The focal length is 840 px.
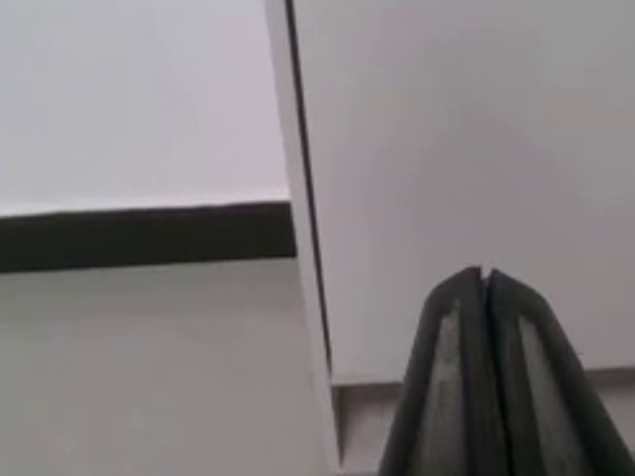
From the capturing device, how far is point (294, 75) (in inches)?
14.56

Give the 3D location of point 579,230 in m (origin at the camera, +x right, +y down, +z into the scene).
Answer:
(0.140, -0.004, 0.441)

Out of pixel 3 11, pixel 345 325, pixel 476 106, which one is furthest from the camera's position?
pixel 3 11

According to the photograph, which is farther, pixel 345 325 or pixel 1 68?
pixel 1 68

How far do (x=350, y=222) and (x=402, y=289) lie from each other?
0.192 feet

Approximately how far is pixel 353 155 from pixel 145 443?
344 millimetres

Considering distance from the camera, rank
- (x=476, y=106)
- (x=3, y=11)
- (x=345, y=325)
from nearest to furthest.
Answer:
(x=476, y=106) < (x=345, y=325) < (x=3, y=11)

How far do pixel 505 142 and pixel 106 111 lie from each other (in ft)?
1.18

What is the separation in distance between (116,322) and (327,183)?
36.0 cm

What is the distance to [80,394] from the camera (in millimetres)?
673

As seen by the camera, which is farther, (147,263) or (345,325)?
(147,263)

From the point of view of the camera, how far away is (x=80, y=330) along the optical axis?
71.0 centimetres

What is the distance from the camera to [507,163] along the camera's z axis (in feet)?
1.34

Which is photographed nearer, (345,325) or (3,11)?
(345,325)

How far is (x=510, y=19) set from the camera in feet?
1.17

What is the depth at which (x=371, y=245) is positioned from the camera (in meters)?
0.44

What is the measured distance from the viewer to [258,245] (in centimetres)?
72.8

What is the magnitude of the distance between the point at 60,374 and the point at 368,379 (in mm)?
290

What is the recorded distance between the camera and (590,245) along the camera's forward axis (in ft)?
1.47

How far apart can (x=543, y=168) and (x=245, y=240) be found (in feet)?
1.18

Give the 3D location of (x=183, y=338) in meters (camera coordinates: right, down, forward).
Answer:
(-0.108, 0.083, 0.697)

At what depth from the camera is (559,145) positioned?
15.86 inches

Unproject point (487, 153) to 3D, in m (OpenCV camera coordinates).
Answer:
(0.082, -0.041, 0.404)
